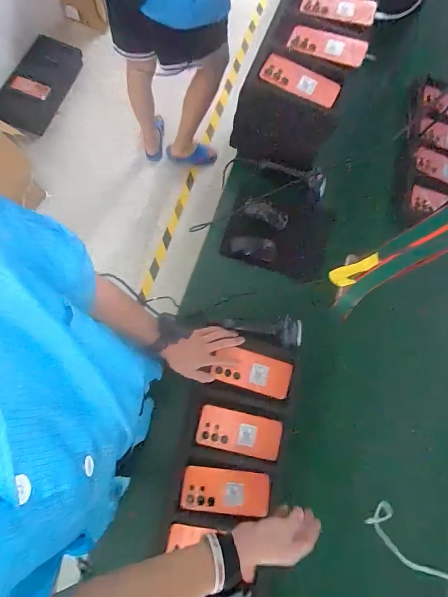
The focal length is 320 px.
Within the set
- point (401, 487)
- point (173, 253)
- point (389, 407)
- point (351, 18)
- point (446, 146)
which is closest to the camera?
point (401, 487)

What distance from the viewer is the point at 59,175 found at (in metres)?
1.538

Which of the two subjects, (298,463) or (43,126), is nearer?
(298,463)

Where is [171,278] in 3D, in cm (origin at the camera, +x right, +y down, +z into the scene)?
(-23.1, -8.9, 141.8)

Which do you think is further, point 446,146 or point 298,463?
point 446,146

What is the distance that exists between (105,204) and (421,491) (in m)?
1.548

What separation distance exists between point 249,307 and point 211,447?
11.64 inches

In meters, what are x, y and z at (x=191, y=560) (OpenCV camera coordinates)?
(-0.042, 0.344, 0.420)

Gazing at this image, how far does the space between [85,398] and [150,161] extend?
1447 millimetres

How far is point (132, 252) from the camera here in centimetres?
146.3

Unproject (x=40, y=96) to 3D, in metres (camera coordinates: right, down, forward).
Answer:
(-0.832, -0.917, 1.452)

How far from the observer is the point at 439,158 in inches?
34.01

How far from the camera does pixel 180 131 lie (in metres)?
1.498

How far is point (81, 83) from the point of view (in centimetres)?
155.2

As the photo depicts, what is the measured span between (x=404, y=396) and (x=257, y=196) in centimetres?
53.3

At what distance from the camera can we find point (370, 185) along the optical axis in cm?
88.6

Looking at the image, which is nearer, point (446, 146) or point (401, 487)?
point (401, 487)

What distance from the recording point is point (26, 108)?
1.459 metres

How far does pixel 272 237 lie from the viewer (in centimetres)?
75.2

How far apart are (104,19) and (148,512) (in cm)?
208.1

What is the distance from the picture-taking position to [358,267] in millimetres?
487

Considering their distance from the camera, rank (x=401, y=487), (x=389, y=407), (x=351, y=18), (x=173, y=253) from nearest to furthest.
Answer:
(x=401, y=487) → (x=389, y=407) → (x=351, y=18) → (x=173, y=253)

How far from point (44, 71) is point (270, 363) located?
169.6cm
